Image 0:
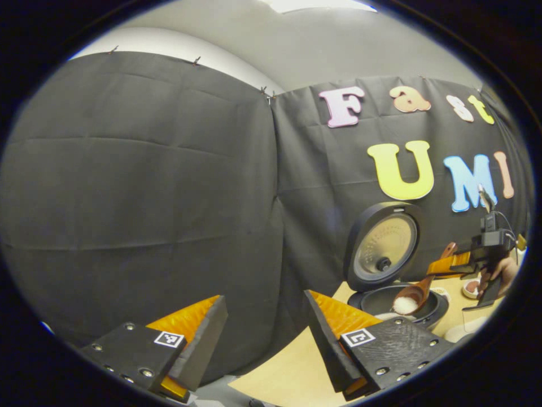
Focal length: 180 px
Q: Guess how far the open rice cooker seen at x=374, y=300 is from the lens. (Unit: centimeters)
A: 34.2
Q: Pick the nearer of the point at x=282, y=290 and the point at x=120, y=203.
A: point at x=120, y=203
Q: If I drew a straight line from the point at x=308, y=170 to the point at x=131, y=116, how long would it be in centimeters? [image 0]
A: 89.9
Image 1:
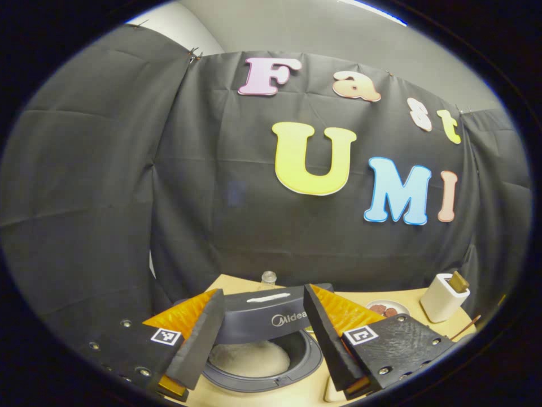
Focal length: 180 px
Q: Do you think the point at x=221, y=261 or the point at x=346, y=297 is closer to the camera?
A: point at x=346, y=297
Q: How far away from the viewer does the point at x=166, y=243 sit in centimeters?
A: 73.0
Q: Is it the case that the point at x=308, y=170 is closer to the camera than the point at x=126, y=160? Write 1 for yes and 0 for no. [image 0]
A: 0
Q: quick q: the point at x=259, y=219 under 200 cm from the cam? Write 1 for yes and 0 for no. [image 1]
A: 1
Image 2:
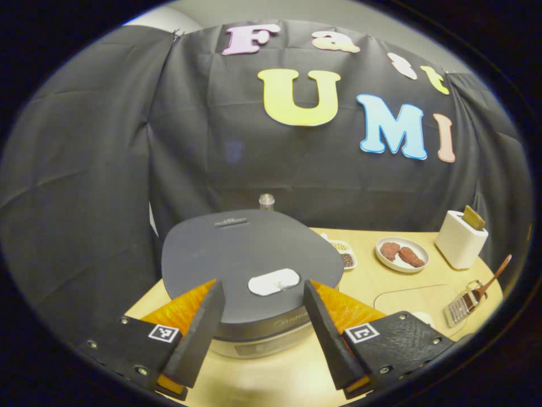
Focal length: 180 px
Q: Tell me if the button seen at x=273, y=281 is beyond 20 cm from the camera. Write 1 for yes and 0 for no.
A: 0
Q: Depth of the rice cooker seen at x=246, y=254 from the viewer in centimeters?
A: 18.4
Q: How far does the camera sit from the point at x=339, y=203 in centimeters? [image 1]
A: 69.0
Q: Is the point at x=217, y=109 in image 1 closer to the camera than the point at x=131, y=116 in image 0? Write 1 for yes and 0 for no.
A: 0
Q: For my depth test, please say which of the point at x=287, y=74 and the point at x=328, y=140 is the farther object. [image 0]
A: point at x=287, y=74
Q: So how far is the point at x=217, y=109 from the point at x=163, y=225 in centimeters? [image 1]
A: 65.7
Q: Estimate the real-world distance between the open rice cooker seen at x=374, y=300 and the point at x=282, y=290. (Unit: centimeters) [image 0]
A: 73.2
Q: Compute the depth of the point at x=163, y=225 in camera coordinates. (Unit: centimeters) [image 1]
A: 71.7
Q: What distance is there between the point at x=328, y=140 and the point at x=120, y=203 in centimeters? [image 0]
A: 102.0
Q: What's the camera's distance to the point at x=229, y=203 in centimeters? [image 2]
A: 76.4
